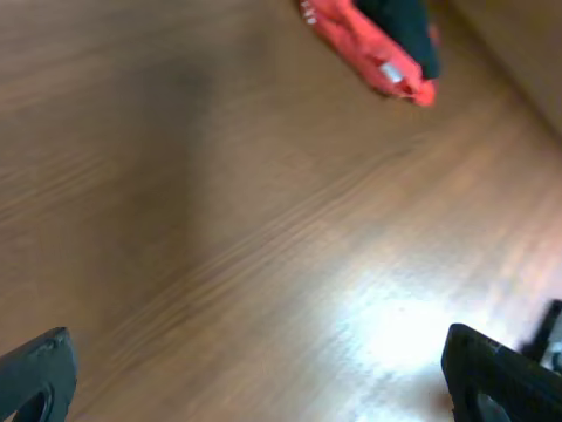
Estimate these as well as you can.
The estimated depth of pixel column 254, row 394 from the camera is 36.0 centimetres.
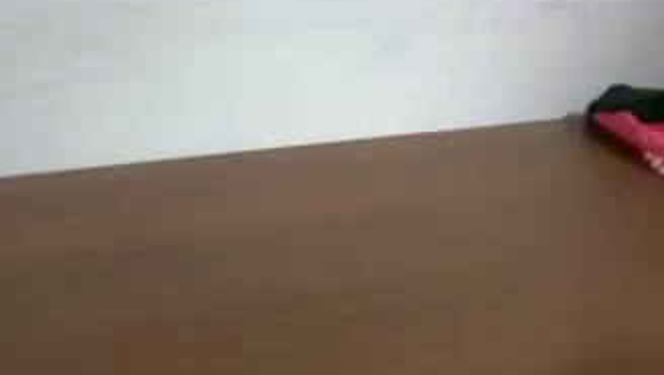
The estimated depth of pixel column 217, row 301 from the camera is 42.2 centimetres.
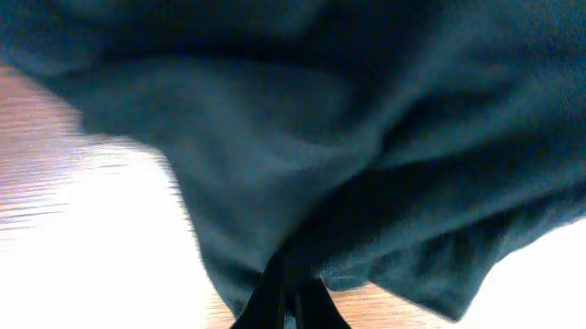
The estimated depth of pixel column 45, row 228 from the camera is 9.9 centimetres.
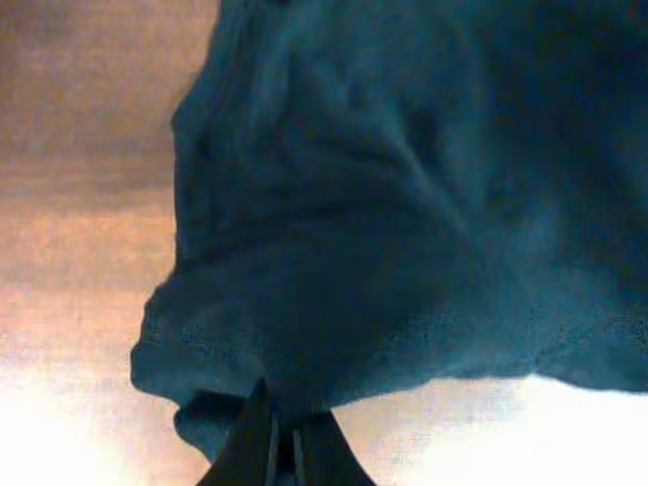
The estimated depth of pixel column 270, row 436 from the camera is 6.8 centimetres.
